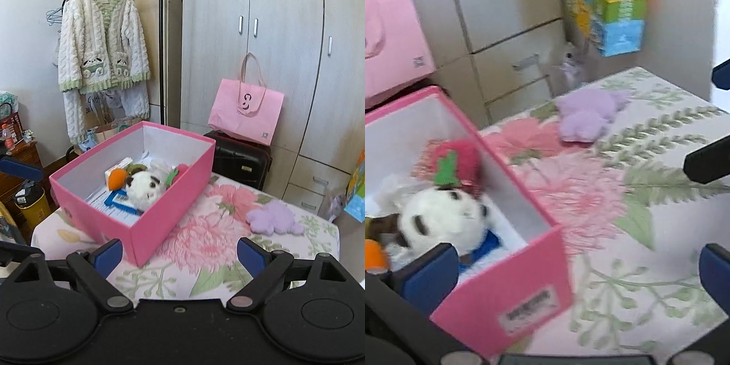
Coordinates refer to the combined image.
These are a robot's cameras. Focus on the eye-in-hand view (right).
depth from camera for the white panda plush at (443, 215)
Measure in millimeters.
about 333 millimetres
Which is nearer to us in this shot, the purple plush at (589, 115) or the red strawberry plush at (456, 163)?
the red strawberry plush
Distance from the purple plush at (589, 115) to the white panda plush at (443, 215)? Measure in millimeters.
about 251 millimetres
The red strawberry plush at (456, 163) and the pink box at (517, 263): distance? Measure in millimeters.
about 170 millimetres
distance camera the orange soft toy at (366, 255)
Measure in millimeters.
about 341 millimetres
